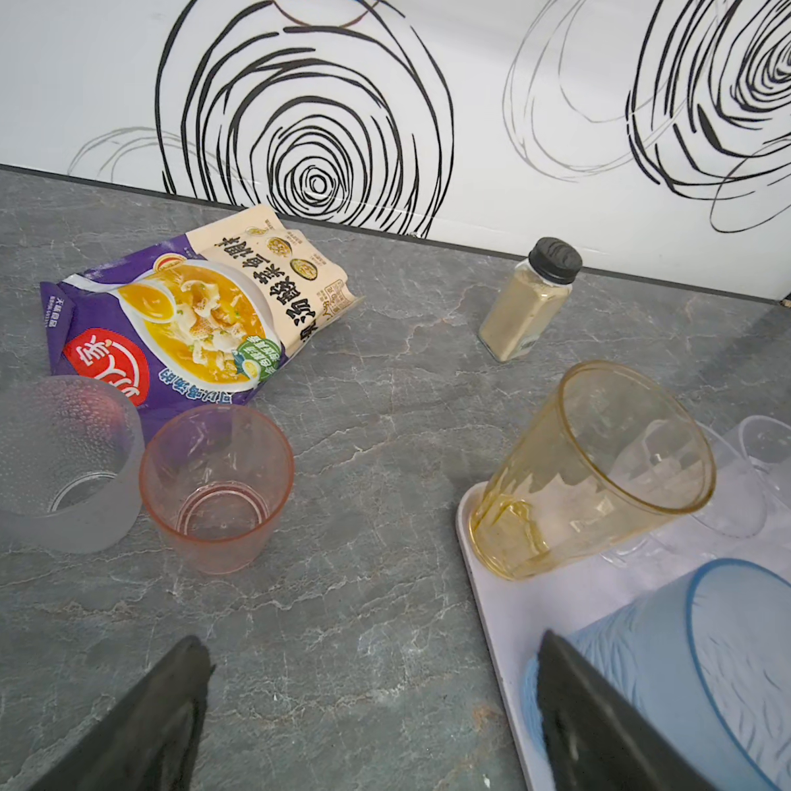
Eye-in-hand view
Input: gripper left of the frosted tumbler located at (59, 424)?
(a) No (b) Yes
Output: (a)
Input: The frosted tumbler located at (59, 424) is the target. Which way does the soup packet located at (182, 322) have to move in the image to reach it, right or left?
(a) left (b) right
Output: (a)
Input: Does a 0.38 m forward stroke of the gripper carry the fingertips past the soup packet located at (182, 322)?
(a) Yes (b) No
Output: (a)
